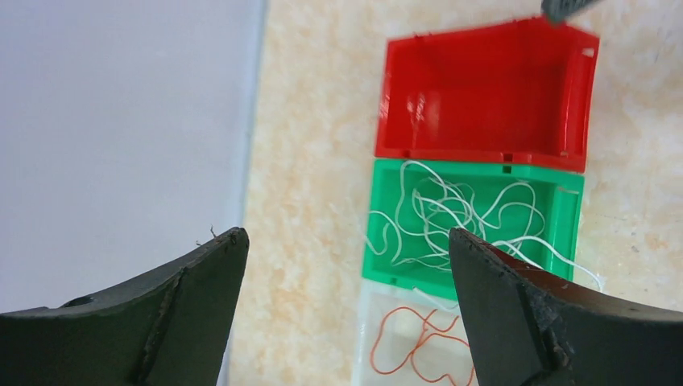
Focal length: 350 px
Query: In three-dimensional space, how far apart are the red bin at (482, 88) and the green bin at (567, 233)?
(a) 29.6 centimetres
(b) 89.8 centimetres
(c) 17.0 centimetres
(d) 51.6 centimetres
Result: (c)
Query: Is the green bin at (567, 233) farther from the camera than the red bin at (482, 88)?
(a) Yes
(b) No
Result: (b)
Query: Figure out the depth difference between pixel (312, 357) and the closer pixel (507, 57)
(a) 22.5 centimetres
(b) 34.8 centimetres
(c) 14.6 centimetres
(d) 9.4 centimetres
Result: (c)
